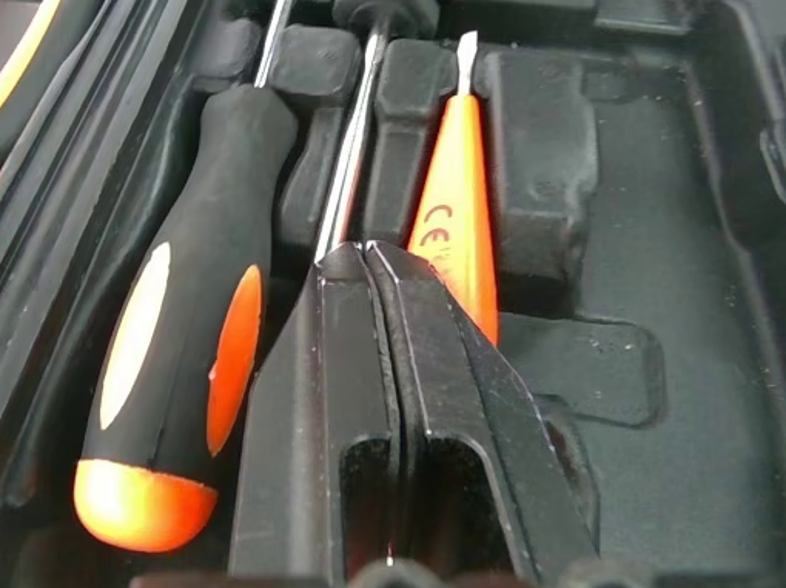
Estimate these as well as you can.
In a horizontally flipped print of this photo, which half, right or left, should you tell a friend to check for the handle?
right
Want the black tool case near column 618, row 454 closer to the image centre? Push it from which side, right or left?
right
If the handle were pushed sideways toward the image's nearest edge, would it go right or left?
left
